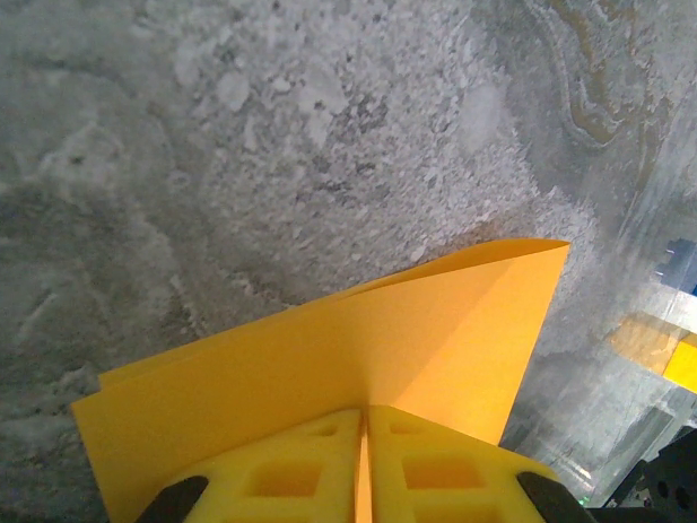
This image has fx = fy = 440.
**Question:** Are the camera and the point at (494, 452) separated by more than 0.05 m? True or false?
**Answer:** true

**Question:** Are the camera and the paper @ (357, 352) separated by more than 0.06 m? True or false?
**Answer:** true

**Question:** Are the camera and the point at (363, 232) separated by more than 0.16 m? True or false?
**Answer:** false

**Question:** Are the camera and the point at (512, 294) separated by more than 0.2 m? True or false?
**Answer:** false

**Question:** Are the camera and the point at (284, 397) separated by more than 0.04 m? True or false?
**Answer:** true

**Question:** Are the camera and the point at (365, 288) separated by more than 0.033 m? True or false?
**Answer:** true

